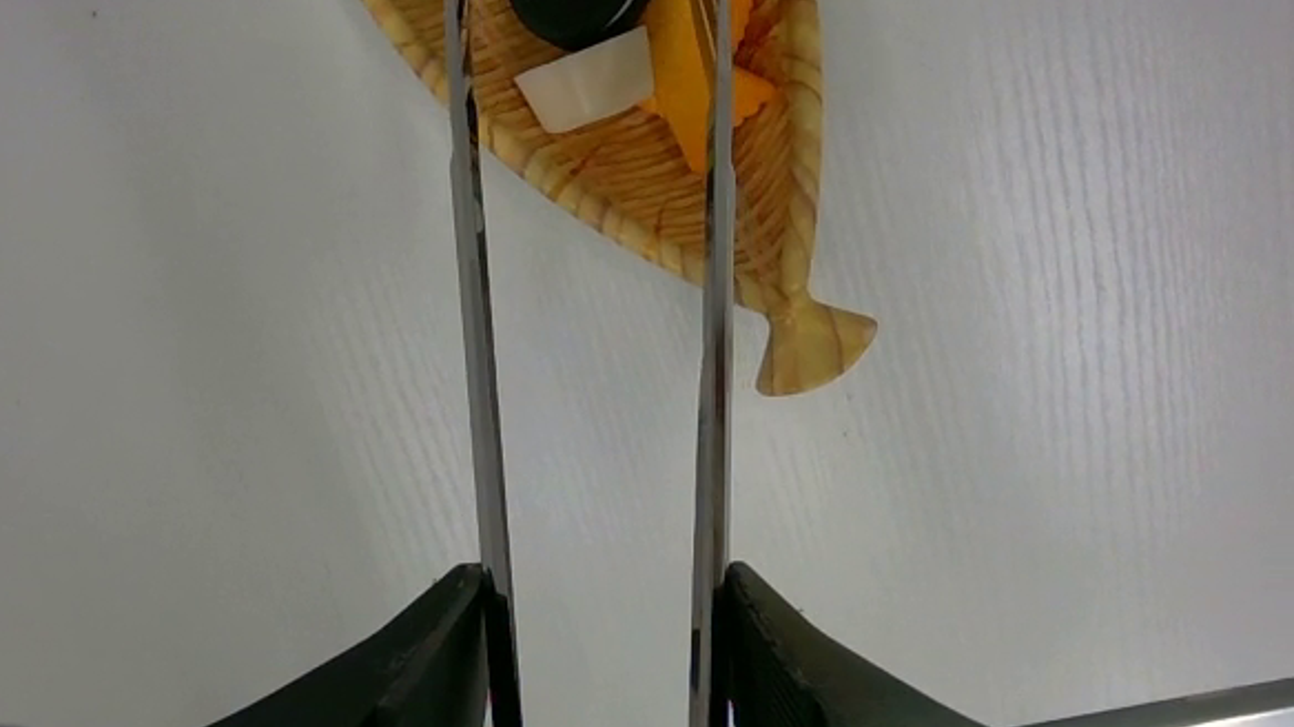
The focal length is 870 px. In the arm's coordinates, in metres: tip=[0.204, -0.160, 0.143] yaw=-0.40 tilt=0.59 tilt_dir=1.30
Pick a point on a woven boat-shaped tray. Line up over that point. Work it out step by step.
Woven boat-shaped tray: pixel (630, 173)
Where the gripper would land: (643, 416)
Gap right in the image ≈ -0.002 m
Gap up in the image ≈ 0.072 m
Image right, in the arm's axes = (cos(yaw), sin(yaw)) = (cos(-0.40), sin(-0.40)) = (0.921, -0.389)
Image up, in the arm's axes = (-sin(yaw), cos(yaw)) = (0.389, 0.921)
Move = gap right · image right + gap up · image up = -0.002 · (0.921, -0.389) + 0.072 · (0.389, 0.921) = (0.026, 0.067) m
Goal = tip + move = (0.204, -0.160) + (0.026, 0.067) = (0.230, -0.093) m
Distance to move = √(0.026² + 0.067²) = 0.072 m
Lined up before the move (within 0.02 m)? 0.072 ≥ 0.02, so no
